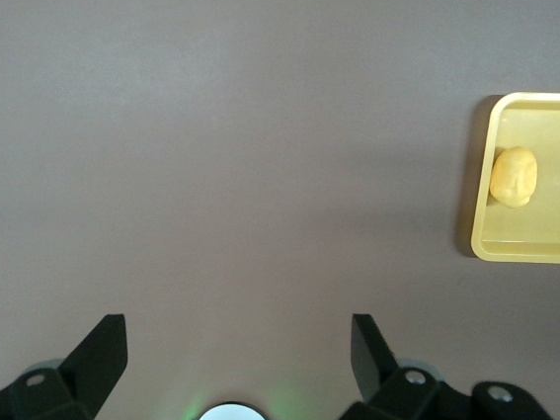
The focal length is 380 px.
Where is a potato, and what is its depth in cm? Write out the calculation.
Pixel: (516, 178)
Edges: (508, 207), (520, 146)
Size in pixels = √((520 − 508)² + (207 − 146)²) = 62 px
True size ≈ 9.2 cm
Distance from the camera = focal length × true size / size in pixels = 380 × 9.2 / 62 = 56.4 cm
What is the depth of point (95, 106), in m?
0.601
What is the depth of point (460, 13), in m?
0.549
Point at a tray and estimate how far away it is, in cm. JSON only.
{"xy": [522, 249], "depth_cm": 61.5}
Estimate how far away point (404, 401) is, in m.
0.095
